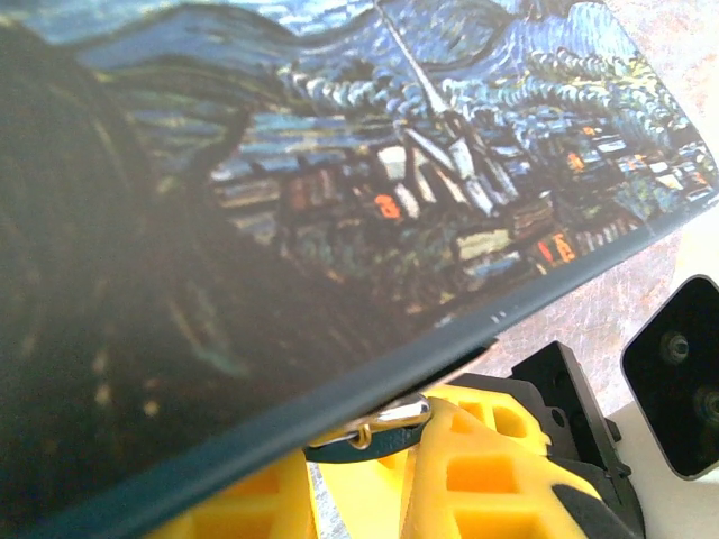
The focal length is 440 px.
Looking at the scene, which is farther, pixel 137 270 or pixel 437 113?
pixel 437 113

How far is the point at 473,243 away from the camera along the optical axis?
0.229 ft

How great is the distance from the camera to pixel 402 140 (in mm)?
70

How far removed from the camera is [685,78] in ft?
1.409

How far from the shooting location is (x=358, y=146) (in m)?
0.066

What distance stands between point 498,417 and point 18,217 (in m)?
0.130

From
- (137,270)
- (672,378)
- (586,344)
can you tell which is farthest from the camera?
(586,344)

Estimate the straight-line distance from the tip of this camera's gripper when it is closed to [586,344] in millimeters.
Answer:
356

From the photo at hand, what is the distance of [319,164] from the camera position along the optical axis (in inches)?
2.46

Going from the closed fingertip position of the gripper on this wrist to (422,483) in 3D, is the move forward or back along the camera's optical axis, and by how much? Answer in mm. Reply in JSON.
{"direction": "back", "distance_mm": 27}

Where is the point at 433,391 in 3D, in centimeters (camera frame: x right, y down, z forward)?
(2.4, 3.7, 13.4)

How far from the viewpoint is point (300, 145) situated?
62 millimetres

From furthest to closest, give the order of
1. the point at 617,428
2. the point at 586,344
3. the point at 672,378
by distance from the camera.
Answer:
the point at 586,344 > the point at 617,428 > the point at 672,378

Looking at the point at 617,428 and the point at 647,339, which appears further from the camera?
the point at 617,428

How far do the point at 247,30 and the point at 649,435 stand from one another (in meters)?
0.157

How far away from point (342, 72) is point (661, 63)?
1.467 ft

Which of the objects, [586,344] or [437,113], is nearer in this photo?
[437,113]

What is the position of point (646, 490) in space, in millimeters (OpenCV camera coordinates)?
(91, 69, 137)

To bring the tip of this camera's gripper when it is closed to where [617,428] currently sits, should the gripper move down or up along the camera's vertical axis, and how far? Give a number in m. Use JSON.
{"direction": "down", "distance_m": 0.019}

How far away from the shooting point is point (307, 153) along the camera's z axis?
2.46 inches

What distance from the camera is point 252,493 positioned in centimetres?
6.1

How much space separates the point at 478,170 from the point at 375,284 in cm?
3.0

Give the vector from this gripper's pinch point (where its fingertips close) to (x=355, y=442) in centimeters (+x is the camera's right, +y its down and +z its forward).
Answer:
(-0.1, -0.4, -1.6)

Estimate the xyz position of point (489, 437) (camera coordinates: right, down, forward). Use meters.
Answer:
(0.023, 0.029, 0.076)

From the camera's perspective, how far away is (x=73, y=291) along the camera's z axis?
4.6cm

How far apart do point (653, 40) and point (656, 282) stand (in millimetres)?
243
